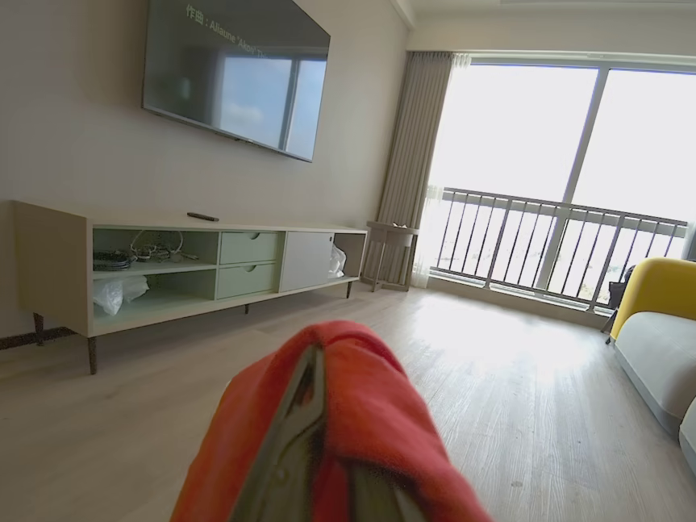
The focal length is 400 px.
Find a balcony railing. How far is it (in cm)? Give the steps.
Position in the image: (552, 248)
Endpoints: (551, 297), (564, 203)
Apparent span = sqrt((564 - 551)^2 + (297 - 203)^2) = 95 px
Actual span ≈ 75.8 cm
Distance from the camera = focal length * actual span / apparent span = 400 * 75.8 / 95 = 319.2 cm
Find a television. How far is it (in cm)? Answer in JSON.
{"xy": [237, 51], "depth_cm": 175.7}
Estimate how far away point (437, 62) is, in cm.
317.1
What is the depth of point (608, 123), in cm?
291.8
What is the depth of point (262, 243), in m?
1.82
